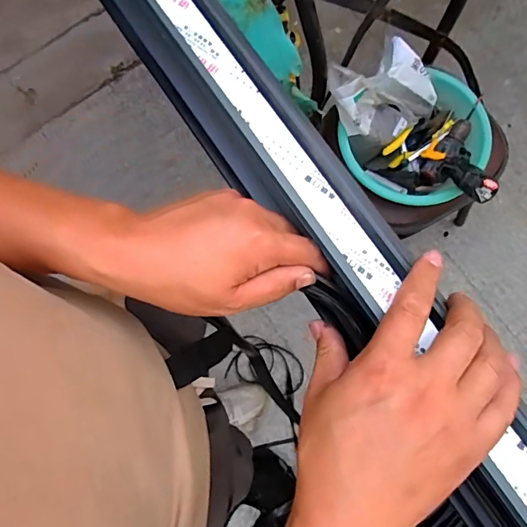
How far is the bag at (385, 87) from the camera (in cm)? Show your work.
Endpoints: (339, 114), (426, 69)
True span ≈ 20.8 cm
Apparent span = √((426 − 339)² + (114 − 69)²) = 98 px
Focal length ≈ 460 px
Depth = focal length × true span / apparent span = 460 × 20.8 / 98 = 97.6 cm
